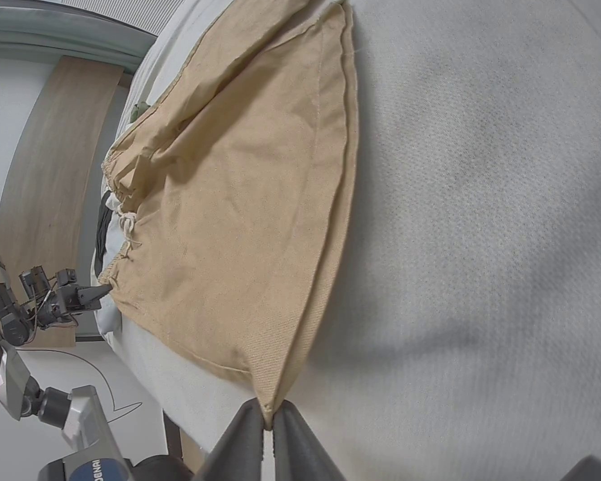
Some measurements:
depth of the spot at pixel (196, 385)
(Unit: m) 0.18 m.
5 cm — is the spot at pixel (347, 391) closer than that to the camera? no
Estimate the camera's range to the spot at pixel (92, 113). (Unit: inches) The spot at pixel (92, 113) sits about 33 in away.
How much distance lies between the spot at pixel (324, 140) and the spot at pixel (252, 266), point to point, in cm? About 8 cm apart.
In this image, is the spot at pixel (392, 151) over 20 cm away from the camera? no
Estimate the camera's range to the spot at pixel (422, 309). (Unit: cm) Approximately 8 cm.
